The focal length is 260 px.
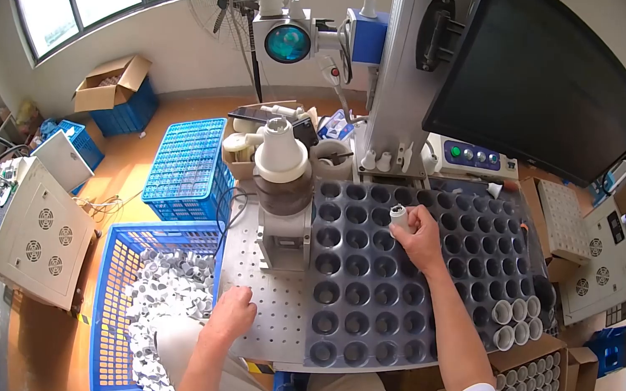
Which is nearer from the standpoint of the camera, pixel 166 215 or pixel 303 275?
pixel 303 275

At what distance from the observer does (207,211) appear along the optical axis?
1266mm

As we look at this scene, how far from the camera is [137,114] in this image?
1.867m

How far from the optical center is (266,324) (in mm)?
428

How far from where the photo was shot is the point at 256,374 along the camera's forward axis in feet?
3.185

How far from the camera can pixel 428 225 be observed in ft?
1.374

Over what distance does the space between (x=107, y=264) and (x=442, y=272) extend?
1.261 metres

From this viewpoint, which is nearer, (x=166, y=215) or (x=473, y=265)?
(x=473, y=265)

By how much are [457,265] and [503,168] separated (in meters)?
0.434

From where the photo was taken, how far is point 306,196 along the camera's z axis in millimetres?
341

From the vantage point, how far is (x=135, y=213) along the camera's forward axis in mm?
1511

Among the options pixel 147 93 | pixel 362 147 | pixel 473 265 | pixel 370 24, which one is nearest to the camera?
pixel 370 24

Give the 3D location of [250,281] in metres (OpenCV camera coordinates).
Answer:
(-0.124, 0.167, 0.476)

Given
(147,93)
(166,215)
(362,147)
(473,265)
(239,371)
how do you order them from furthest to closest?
(147,93) > (166,215) > (362,147) > (473,265) > (239,371)

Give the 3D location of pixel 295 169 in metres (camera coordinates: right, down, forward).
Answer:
(-0.020, -0.030, 0.298)

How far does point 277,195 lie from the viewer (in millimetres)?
324

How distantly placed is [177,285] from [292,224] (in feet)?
3.217

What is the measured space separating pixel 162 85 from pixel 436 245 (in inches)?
98.29

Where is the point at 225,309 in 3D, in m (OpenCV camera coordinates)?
(-0.134, 0.171, 0.347)

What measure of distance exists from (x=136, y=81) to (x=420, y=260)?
237.9 centimetres

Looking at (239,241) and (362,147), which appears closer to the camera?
(239,241)

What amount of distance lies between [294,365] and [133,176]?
2038 millimetres

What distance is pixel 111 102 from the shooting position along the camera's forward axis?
152.0 centimetres
